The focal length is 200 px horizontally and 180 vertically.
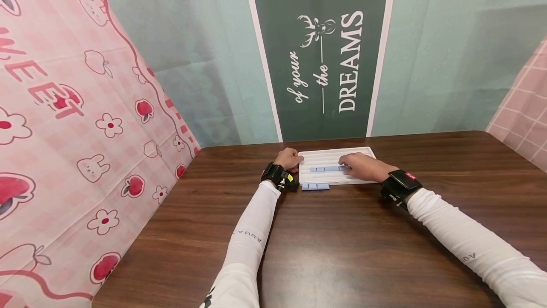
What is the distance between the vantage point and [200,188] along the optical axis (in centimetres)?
63.0

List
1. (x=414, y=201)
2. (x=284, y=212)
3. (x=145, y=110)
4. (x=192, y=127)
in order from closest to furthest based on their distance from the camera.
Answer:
1. (x=414, y=201)
2. (x=284, y=212)
3. (x=145, y=110)
4. (x=192, y=127)

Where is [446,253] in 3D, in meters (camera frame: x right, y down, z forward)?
(0.335, 0.207, 0.371)

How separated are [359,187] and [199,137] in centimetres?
61.4

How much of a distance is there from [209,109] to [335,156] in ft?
1.538

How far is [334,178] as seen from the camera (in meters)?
0.552

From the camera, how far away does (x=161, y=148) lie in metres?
0.636

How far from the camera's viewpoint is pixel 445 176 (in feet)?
1.671

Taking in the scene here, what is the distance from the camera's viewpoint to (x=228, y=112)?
0.708 meters

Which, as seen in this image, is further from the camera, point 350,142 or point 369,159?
point 350,142

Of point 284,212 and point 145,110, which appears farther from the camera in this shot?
point 145,110

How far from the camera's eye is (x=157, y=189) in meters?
0.610

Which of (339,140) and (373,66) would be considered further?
(339,140)

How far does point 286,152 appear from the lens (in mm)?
598

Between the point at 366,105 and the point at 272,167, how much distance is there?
1.252 feet

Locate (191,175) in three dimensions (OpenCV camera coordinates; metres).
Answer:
(-0.274, 0.084, 0.696)

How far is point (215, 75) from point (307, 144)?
15.75 inches

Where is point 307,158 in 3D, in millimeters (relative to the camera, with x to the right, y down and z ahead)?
(123, 16, 635)

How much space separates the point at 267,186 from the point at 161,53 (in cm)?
51.5

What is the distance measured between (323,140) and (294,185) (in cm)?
26.7

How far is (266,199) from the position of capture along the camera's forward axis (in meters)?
0.466

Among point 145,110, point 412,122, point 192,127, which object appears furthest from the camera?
point 192,127

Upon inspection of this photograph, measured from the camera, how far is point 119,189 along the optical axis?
1.595ft
